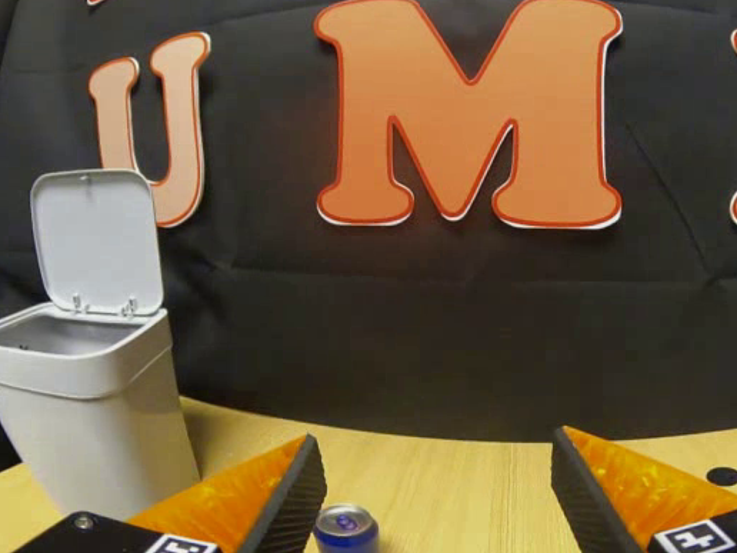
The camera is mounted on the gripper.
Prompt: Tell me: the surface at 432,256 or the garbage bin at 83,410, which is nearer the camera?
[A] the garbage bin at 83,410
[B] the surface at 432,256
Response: [A] the garbage bin at 83,410

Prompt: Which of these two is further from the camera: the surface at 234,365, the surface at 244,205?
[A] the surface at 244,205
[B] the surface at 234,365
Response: [B] the surface at 234,365

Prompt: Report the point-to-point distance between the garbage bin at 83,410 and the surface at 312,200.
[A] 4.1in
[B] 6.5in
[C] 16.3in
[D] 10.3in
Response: [C] 16.3in

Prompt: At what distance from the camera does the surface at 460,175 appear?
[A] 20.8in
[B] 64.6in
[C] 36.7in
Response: [A] 20.8in

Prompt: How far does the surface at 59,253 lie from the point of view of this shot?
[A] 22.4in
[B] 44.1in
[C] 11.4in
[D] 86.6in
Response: [A] 22.4in

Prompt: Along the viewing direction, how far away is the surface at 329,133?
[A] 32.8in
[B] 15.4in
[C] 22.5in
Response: [C] 22.5in

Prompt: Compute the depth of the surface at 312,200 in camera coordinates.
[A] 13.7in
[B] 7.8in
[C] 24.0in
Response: [C] 24.0in

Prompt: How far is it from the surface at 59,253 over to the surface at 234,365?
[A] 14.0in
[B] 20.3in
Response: [A] 14.0in

